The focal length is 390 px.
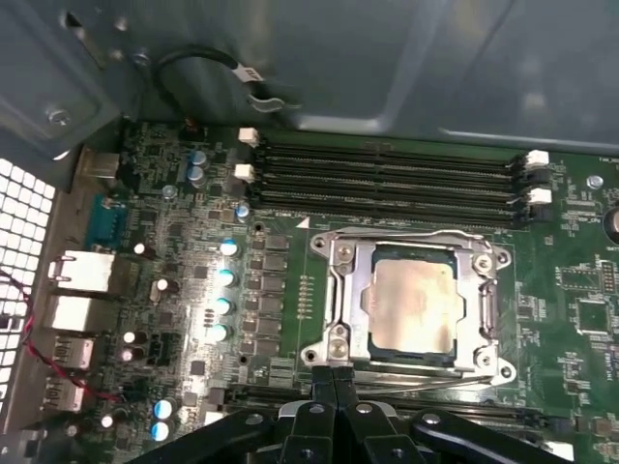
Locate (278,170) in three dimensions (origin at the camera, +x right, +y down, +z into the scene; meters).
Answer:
(-0.015, -0.035, 0.202)

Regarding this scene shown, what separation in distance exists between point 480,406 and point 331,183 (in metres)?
0.13

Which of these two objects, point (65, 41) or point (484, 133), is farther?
point (484, 133)

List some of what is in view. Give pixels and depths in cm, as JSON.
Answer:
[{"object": "green circuit board", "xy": [571, 320], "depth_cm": 18.9}, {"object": "lowered cpu cover", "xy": [350, 291], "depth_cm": 18.6}]

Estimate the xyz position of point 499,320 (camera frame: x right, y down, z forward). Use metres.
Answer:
(0.095, 0.042, 0.189)

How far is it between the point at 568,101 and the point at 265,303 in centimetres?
16.6

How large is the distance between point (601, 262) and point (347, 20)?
6.86 inches

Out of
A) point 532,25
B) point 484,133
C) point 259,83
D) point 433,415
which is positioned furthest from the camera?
point 484,133

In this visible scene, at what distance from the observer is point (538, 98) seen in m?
0.17

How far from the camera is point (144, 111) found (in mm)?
204

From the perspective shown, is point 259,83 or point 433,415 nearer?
point 433,415

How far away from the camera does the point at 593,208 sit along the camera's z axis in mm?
203

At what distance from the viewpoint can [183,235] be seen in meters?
0.20

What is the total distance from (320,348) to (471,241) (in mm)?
93

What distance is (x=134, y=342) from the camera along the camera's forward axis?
0.579ft

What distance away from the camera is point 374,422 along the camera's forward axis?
10.7 centimetres

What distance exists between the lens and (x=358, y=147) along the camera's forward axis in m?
0.21

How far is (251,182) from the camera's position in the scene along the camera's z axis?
194 millimetres
